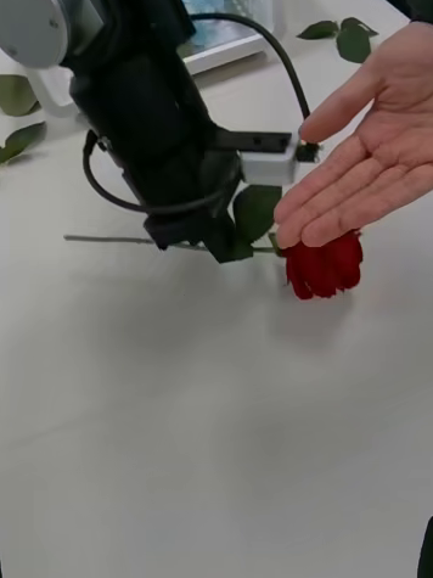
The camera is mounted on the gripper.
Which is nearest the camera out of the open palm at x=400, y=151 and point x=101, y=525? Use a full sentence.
In the comparison between the open palm at x=400, y=151 and point x=101, y=525, the closer to the camera is the open palm at x=400, y=151.
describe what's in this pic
A black robotic device with a cable is over a red rose lying on a white surface, with an open hand next to the bloom and some loose green leaves around.
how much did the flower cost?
can't tell from the photo
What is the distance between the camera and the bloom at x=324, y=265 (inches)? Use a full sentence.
The estimated depth of the bloom at x=324, y=265 from the camera is 16.9 inches.
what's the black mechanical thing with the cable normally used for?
gripping and moving objects
